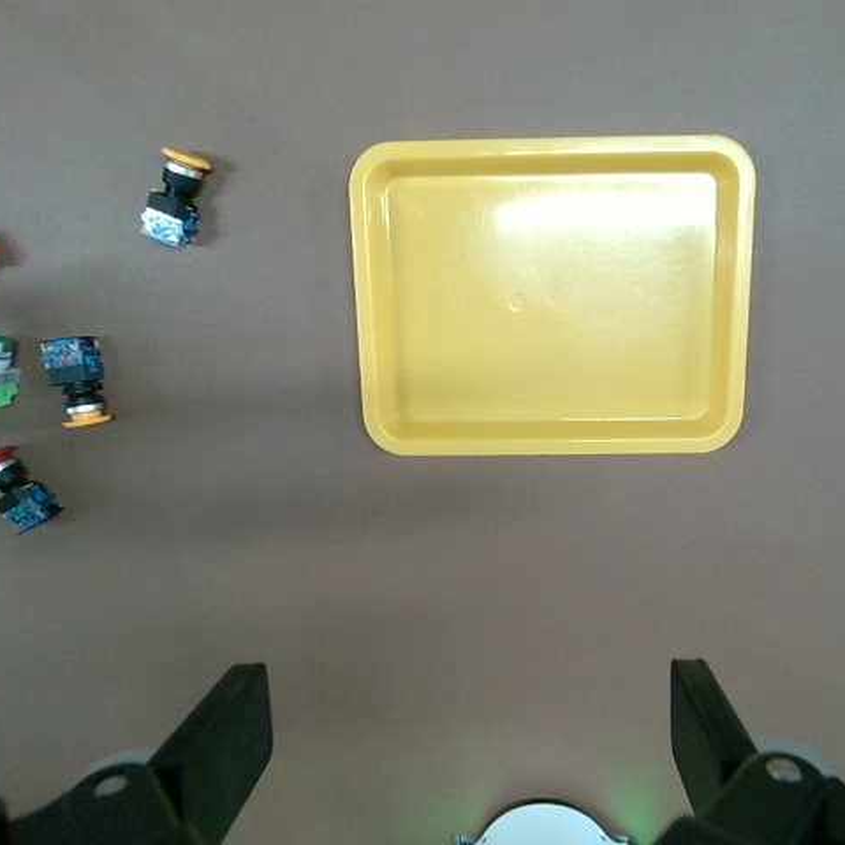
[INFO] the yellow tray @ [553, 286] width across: 331 millimeters.
